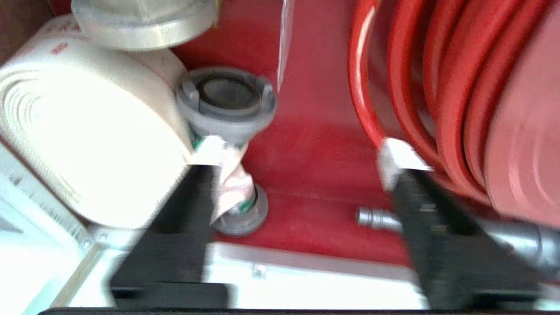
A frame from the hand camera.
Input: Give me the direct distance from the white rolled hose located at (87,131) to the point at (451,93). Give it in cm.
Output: 31.7 centimeters
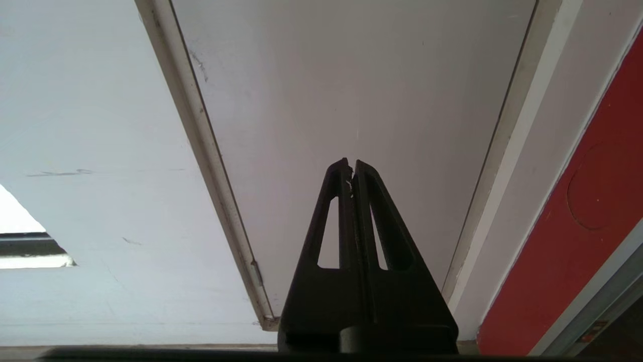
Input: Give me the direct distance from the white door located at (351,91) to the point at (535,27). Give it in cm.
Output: 28.0 centimeters
